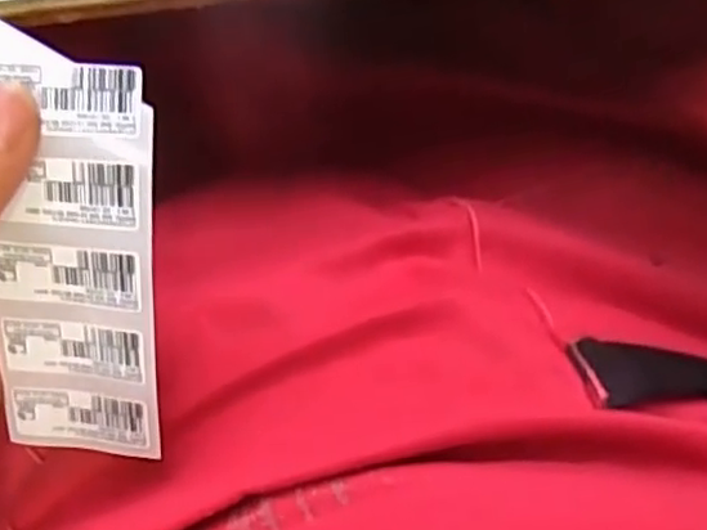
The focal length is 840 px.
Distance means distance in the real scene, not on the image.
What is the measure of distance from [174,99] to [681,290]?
0.246 m

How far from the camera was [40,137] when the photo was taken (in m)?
0.216

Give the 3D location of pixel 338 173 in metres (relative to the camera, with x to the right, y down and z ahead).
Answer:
(-0.008, -0.043, 0.389)

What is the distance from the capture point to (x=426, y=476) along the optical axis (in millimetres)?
234

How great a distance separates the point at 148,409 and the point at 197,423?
0.027 metres

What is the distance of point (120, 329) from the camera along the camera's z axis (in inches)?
9.45

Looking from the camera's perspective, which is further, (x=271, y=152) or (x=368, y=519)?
(x=271, y=152)

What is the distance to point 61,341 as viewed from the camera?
0.245 meters

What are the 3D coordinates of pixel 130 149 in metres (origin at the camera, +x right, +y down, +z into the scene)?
(-0.060, -0.031, 0.220)

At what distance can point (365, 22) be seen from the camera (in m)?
0.422

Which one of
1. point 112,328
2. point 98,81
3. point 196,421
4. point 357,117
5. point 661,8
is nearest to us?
point 98,81

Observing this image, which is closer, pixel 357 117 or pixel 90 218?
pixel 90 218

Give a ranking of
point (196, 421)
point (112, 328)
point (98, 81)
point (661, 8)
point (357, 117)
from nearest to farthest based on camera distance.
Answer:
point (98, 81) < point (112, 328) < point (196, 421) < point (661, 8) < point (357, 117)

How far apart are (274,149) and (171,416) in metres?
0.170

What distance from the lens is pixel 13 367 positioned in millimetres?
248

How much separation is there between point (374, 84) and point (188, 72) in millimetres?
93

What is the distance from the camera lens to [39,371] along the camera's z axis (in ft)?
0.818

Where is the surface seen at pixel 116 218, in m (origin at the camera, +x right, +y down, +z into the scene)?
(-0.066, -0.013, 0.225)

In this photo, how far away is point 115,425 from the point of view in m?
0.257

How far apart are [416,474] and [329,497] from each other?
2.5cm

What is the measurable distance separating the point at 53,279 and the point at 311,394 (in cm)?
9.1

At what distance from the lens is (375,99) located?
41.4 centimetres
